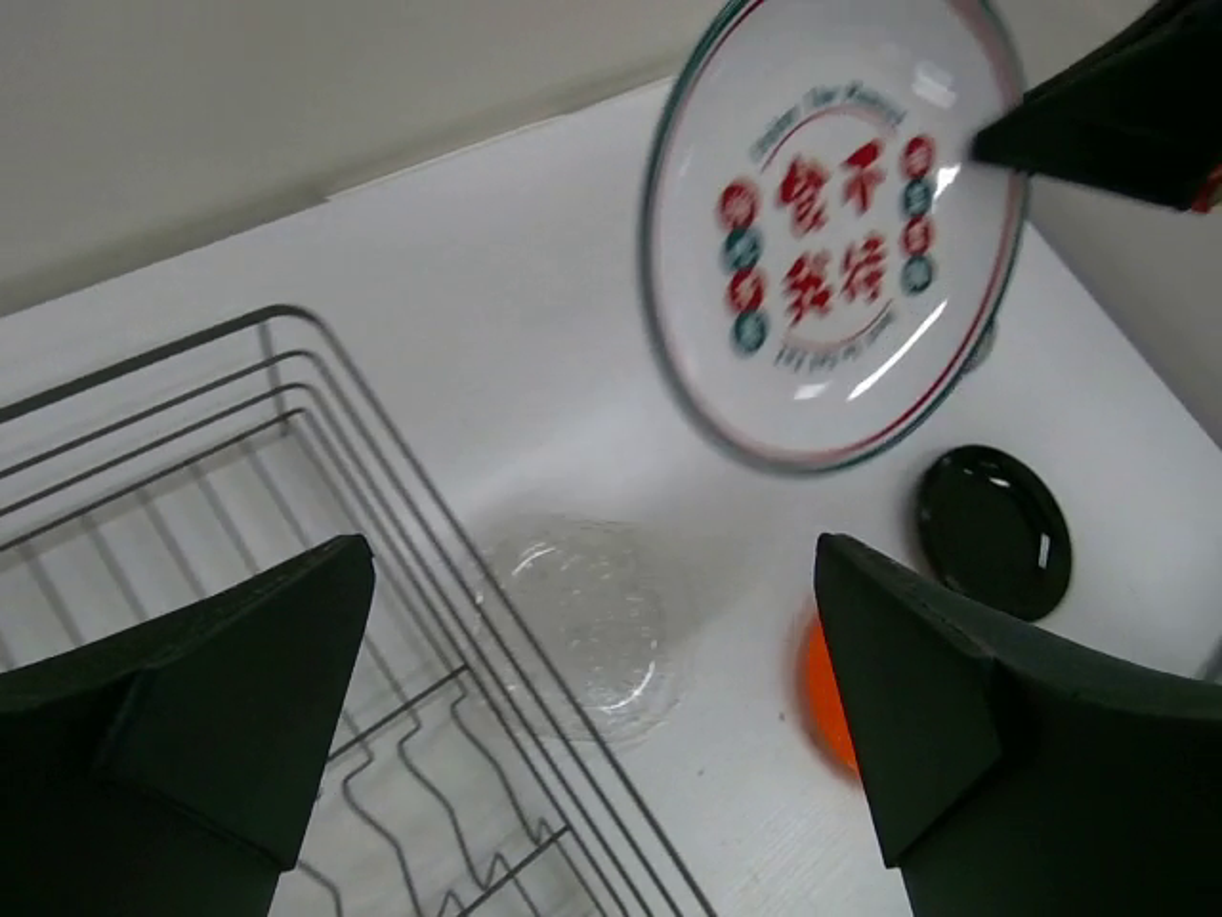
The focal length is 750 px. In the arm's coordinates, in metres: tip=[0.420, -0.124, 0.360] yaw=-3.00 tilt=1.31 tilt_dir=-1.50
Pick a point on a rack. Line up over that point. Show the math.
Rack: at (163, 476)
Going straight down, the gripper lands at: (459, 715)
Offset right in the picture ~ -0.187 m
Offset up in the picture ~ 0.132 m
Picture right, in the arm's axes = (cos(yaw), sin(yaw)) = (cos(-3.00), sin(-3.00)) = (-0.990, -0.141)
Picture up, in the arm's axes = (-sin(yaw), cos(yaw)) = (0.141, -0.990)
Move = offset right * picture right + offset up * picture up = -0.187 * (-0.990, -0.141) + 0.132 * (0.141, -0.990) = (0.204, -0.104) m
Target = tip + move = (0.420, -0.124) + (0.204, -0.104) = (0.624, -0.228) m
Length of the move = sqrt(0.204**2 + (-0.104)**2) = 0.229 m
Lined up before moving (within 0.02 m)? 0.229 >= 0.02, so no
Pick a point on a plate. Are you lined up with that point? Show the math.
Plate: at (829, 247)
Going straight down, the gripper lands at: (459, 715)
Offset right in the picture ~ 0.114 m
Offset up in the picture ~ 0.156 m
Picture right, in the arm's axes = (cos(yaw), sin(yaw)) = (cos(-3.00), sin(-3.00)) = (-0.990, -0.141)
Picture up, in the arm's axes = (-sin(yaw), cos(yaw)) = (0.141, -0.990)
Move = offset right * picture right + offset up * picture up = 0.114 * (-0.990, -0.141) + 0.156 * (0.141, -0.990) = (-0.091, -0.171) m
Target = tip + move = (0.420, -0.124) + (-0.091, -0.171) = (0.329, -0.295) m
Length of the move = sqrt((-0.091)**2 + (-0.171)**2) = 0.194 m
Lined up (within 0.02 m)? 0.194 >= 0.02, so no
